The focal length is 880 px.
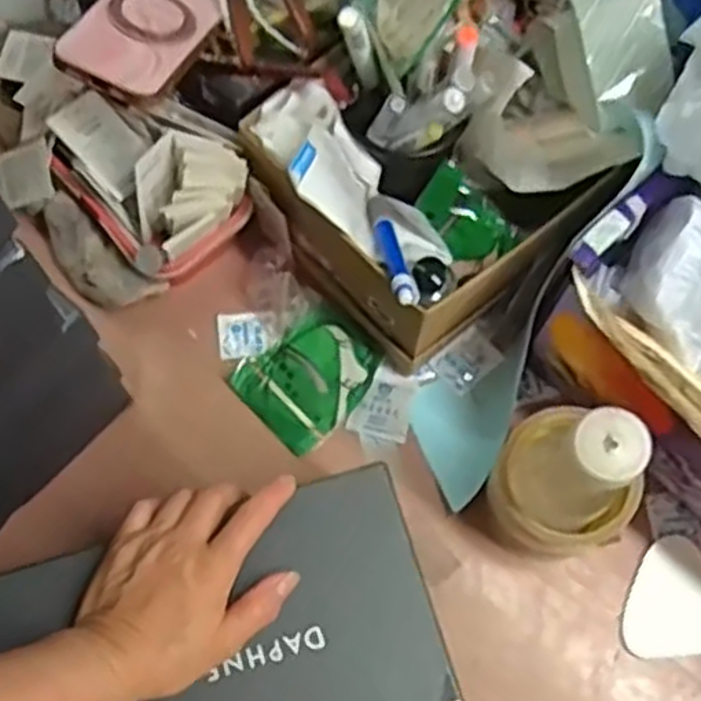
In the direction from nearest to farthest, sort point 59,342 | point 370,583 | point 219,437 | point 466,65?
point 59,342 < point 370,583 < point 466,65 < point 219,437

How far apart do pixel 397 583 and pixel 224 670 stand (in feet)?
0.37

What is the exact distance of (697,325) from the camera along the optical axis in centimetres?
50.8

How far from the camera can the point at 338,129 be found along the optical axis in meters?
0.61

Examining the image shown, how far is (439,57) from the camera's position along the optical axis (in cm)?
60.3

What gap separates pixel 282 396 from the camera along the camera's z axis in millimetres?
642

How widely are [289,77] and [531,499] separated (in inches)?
12.46

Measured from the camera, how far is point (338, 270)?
0.63 metres

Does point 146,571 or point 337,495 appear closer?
point 146,571

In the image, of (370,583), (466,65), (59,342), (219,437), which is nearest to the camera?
(59,342)

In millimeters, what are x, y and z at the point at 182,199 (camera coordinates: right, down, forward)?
(-114, -101, 605)

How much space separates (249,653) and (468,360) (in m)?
0.28

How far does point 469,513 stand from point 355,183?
241 mm

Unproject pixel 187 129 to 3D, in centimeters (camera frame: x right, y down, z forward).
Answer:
(-11.5, -15.3, 63.1)

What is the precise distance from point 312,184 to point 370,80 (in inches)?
3.92

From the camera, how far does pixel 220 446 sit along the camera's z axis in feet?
2.08

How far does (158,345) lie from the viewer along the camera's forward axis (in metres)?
0.66

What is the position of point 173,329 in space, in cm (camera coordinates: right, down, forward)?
(-13.3, -1.5, 66.2)

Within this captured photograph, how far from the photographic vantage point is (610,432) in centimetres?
45.2

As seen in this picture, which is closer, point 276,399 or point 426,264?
point 426,264

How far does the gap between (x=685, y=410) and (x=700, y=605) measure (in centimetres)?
18.0

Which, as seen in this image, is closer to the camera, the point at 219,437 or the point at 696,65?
the point at 696,65

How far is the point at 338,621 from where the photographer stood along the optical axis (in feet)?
1.66
